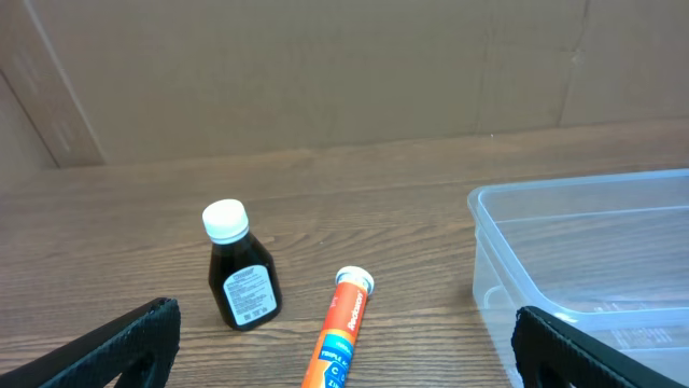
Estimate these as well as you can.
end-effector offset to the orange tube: Left 7 millimetres; down 130 millimetres; forward 98 millimetres
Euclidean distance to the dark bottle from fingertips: 190 millimetres
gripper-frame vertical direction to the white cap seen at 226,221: Down
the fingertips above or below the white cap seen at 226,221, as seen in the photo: Below
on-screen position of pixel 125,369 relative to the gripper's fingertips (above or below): Below
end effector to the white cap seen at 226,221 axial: 147 millimetres
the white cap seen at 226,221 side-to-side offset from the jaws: Left 86 millimetres
